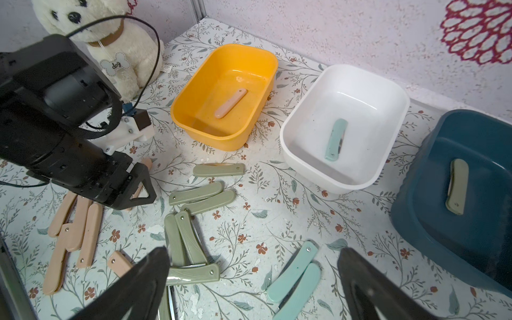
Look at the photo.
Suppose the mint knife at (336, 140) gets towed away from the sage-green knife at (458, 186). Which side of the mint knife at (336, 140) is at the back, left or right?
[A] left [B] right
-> B
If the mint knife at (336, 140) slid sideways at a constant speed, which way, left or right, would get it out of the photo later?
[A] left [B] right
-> A
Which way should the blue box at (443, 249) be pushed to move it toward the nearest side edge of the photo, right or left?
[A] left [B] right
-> B
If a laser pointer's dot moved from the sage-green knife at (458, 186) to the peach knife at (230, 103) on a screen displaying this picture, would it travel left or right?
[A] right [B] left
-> B
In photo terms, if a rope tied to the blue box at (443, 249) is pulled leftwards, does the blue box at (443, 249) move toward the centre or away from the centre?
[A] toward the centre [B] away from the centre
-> A
